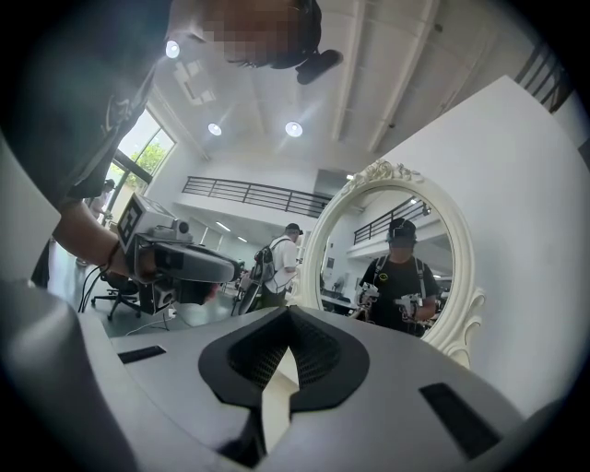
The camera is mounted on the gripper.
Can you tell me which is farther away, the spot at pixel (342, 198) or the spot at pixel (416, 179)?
The spot at pixel (342, 198)
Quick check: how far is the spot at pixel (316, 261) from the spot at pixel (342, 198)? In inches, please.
11.0 inches
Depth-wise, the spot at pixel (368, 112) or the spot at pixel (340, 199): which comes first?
The spot at pixel (340, 199)
